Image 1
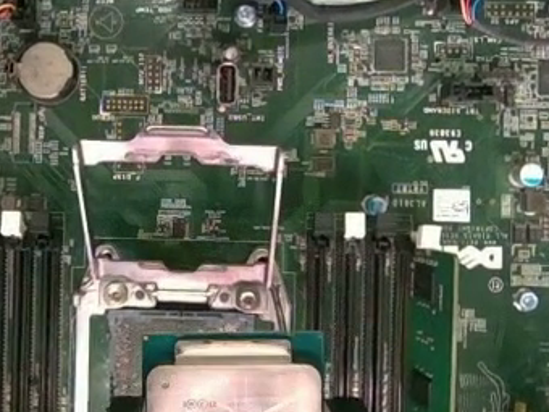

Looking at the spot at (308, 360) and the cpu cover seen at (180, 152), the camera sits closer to the spot at (308, 360).
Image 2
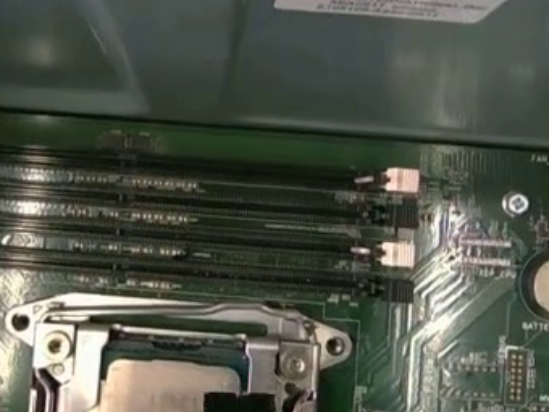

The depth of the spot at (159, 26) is 10.5 centimetres.
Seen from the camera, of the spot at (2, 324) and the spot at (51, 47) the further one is the spot at (2, 324).
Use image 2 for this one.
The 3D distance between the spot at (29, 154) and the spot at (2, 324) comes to 5.1 centimetres.
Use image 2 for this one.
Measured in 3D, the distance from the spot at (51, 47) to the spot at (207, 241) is 8.0 centimetres.
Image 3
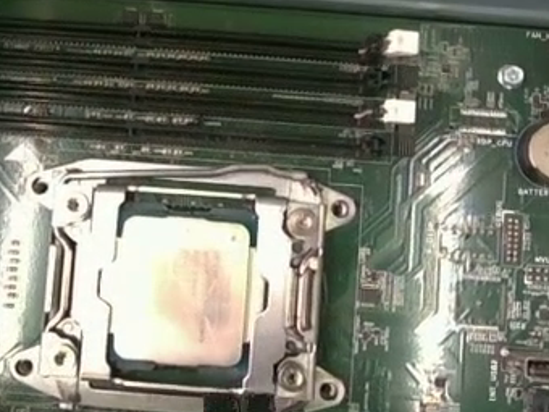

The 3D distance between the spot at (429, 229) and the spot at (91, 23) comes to 12.4 centimetres.
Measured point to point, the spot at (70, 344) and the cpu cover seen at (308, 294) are 7.3 centimetres apart.
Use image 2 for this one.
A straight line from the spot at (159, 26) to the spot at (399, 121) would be 8.8 centimetres long.
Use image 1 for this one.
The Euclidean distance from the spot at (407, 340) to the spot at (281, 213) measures 6.0 centimetres.
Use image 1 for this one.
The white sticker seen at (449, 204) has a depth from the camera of 23.5 centimetres.
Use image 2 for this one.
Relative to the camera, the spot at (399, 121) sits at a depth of 17.6 centimetres.
